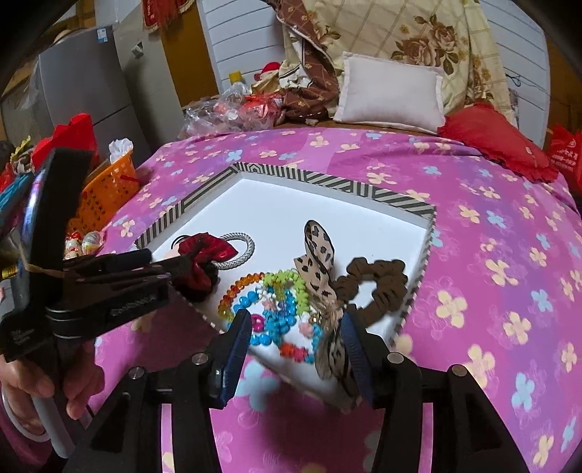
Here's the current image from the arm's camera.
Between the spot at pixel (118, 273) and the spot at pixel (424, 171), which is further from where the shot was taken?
I think the spot at pixel (424, 171).
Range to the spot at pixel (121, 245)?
The spot at pixel (121, 245) sits about 33.4cm away.
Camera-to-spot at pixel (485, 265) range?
The camera is 19.0cm from the spot at pixel (485, 265).
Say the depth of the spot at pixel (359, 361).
Depth: 8.6cm.
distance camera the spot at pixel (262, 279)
About 20.3cm.
